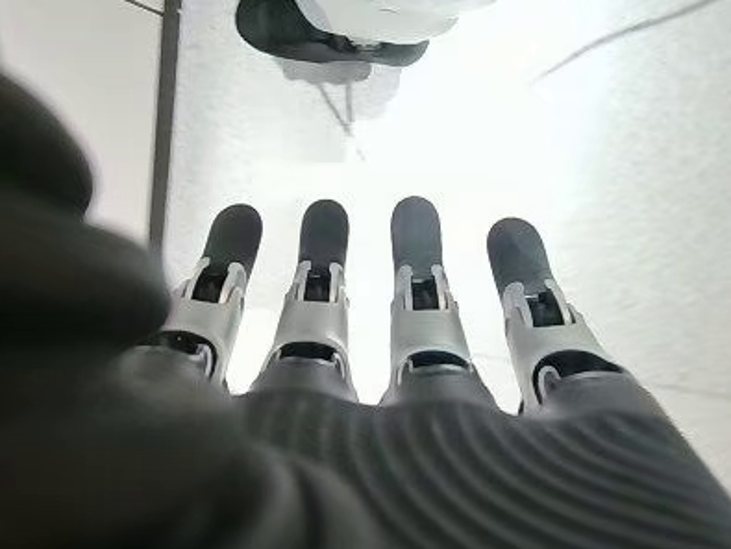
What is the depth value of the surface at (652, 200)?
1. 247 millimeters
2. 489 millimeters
2.
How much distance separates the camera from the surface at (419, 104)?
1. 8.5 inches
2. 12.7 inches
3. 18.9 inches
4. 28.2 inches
3.
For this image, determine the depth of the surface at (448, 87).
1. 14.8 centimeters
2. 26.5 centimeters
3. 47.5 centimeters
3.
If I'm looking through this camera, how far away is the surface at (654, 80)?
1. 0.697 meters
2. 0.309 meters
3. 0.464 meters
3.
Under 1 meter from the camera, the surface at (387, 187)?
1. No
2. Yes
2.
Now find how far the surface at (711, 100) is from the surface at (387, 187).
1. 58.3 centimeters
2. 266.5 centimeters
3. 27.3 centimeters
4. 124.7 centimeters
3.
